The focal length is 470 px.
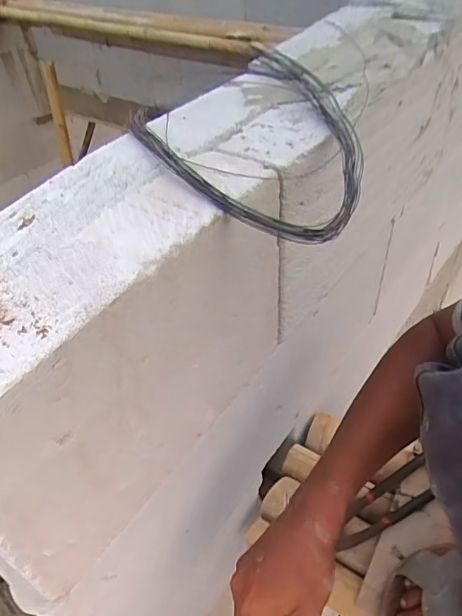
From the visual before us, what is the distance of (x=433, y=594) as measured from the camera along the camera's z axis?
0.475 metres

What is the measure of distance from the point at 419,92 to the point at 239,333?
1.147 feet

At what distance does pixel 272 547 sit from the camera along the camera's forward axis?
0.364 metres

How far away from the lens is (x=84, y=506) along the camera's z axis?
0.999 ft

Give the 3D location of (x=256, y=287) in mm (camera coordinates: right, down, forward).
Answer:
(21, -17, 385)

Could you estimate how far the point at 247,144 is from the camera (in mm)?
377

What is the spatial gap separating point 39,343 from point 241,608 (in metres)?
0.262

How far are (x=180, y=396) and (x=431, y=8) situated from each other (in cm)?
55.5

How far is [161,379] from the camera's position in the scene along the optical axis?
1.063ft

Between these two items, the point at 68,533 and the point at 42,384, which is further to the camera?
the point at 68,533

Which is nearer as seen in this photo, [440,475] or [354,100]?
[440,475]

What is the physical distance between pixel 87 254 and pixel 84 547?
203mm

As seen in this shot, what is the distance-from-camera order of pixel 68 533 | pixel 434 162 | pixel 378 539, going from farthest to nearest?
pixel 434 162 > pixel 378 539 > pixel 68 533

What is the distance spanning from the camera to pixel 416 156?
0.621 metres

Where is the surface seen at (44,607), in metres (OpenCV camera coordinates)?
(-0.128, 0.206, 0.321)

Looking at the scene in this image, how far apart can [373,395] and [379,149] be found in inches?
10.09

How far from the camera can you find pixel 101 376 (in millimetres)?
269

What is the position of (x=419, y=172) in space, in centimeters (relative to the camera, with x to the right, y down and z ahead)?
(26.7, -19.1, 66.1)

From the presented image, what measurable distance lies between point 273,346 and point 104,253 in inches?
9.29

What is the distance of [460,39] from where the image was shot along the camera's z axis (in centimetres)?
58.0

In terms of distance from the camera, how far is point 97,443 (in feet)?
0.963

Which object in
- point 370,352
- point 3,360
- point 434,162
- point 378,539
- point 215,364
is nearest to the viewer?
point 3,360

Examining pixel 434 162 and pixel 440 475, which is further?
pixel 434 162
